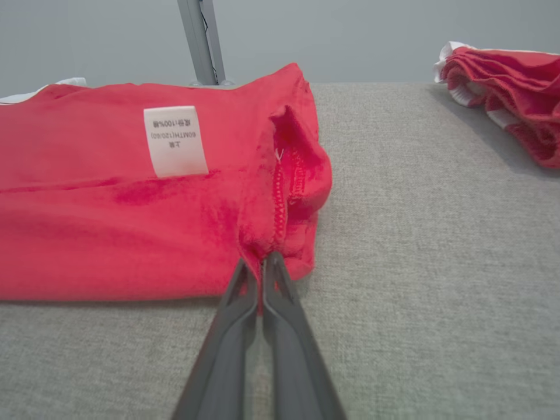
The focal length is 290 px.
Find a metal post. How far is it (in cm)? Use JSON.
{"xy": [200, 40], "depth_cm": 56.8}
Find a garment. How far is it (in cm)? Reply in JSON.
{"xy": [266, 244], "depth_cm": 10.4}
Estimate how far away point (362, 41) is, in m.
0.506
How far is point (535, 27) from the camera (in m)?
0.429
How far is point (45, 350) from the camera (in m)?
0.111
